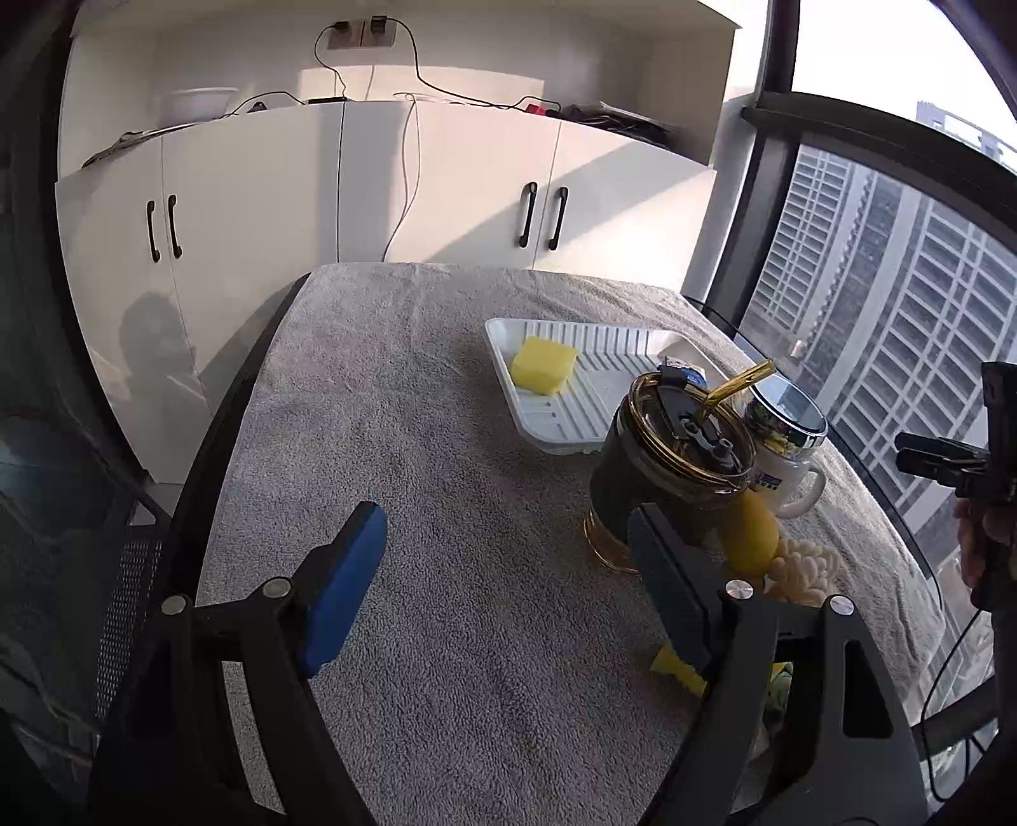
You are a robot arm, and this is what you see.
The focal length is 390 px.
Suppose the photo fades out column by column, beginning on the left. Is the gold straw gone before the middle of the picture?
no
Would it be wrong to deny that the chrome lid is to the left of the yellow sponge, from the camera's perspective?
no
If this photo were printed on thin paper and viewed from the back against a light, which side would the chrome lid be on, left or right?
left
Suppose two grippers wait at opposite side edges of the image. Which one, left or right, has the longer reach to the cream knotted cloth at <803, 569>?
left
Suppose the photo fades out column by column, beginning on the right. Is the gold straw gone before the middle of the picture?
yes
